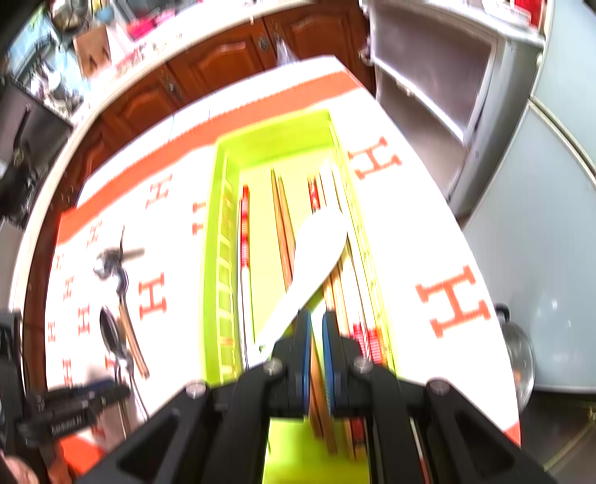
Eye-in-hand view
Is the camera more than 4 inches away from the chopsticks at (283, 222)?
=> Yes.
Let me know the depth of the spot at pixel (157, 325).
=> Roughly 8.1 inches.
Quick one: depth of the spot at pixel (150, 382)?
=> Roughly 7.2 inches.
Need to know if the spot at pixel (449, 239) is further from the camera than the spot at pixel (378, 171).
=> No.
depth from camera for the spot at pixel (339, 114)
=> Roughly 10.3 inches.
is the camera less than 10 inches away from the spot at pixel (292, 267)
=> Yes.
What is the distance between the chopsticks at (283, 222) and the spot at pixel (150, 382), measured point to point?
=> Roughly 8.1 inches.
